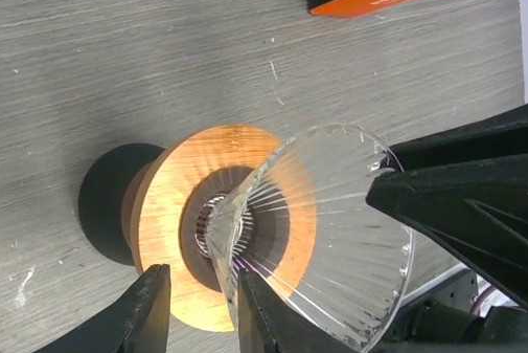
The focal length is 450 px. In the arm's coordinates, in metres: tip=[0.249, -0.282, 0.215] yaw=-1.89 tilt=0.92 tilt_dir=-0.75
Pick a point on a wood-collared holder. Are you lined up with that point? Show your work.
Wood-collared holder: pixel (153, 188)
Where the gripper would land, going straight down: (68, 233)
Gap right in the picture ≈ 0.005 m
Gap up in the picture ≈ 0.030 m
Picture right, in the arm's axes = (cos(yaw), sin(yaw)) = (cos(-1.89), sin(-1.89)) = (-0.314, -0.949)
Picture up, in the arm's axes = (-sin(yaw), cos(yaw)) = (0.949, -0.314)
Move = gap right × picture right + gap up × picture up = 0.005 × (-0.314, -0.949) + 0.030 × (0.949, -0.314) = (0.027, -0.014) m
New position = tip + move = (0.249, -0.282) + (0.027, -0.014) = (0.276, -0.296) m
Distance to move = √(0.027² + (-0.014)²) = 0.030 m
Lined up (within 0.02 m)? 0.030 ≥ 0.02, so no
